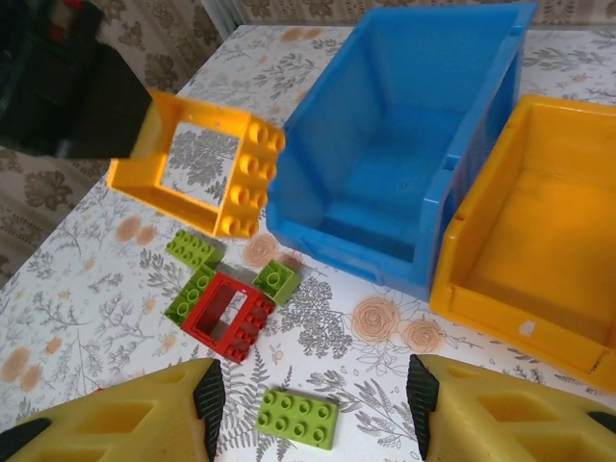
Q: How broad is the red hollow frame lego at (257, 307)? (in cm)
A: Best guess: 6.4 centimetres.
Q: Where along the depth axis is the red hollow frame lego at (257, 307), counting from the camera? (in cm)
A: That's 34.1 centimetres.
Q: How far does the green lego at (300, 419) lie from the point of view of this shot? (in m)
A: Estimated at 0.290 metres.
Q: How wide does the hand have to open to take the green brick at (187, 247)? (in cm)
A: Roughly 3.0 centimetres.
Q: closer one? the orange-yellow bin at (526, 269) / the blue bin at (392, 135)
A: I'd say the orange-yellow bin.
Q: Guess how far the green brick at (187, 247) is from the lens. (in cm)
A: Approximately 41.8 centimetres.
